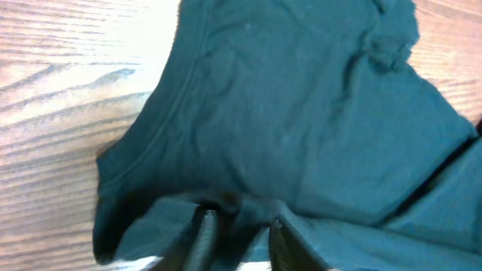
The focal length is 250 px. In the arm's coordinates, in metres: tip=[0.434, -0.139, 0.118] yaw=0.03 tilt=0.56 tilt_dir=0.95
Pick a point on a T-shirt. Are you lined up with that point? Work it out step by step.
T-shirt: at (295, 135)
Going straight down, the gripper lands at: (189, 171)
Error right in the picture ~ 0.104 m
Error up in the picture ~ 0.031 m
Picture right, in the arm's axes = (cos(yaw), sin(yaw)) = (cos(0.03), sin(0.03)) = (1.000, 0.030)
Picture up, in the arm's axes = (-sin(yaw), cos(yaw)) = (-0.030, 1.000)
Move = error right * picture right + error up * picture up = 0.104 * (1.000, 0.030) + 0.031 * (-0.030, 1.000) = (0.103, 0.034) m
New position = tip + move = (0.434, -0.139) + (0.103, 0.034) = (0.537, -0.105) m
Length of the move = sqrt(0.103**2 + 0.034**2) = 0.108 m
Lined up (within 0.02 m)? 0.108 >= 0.02, so no
